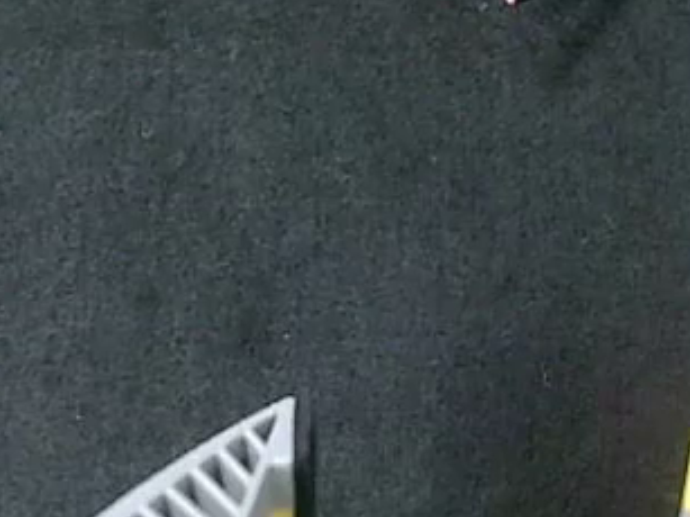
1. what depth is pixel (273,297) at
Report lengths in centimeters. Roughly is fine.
About 18 centimeters from the camera.
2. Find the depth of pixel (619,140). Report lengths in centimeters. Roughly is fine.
I'd say 18 centimeters.
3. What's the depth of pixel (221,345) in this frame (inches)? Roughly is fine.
Around 7 inches.
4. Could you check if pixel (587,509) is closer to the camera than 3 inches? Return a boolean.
False
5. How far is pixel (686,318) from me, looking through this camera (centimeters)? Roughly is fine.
About 17 centimeters.
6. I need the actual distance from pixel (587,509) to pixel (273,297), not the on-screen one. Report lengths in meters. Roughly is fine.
It's about 0.06 meters.
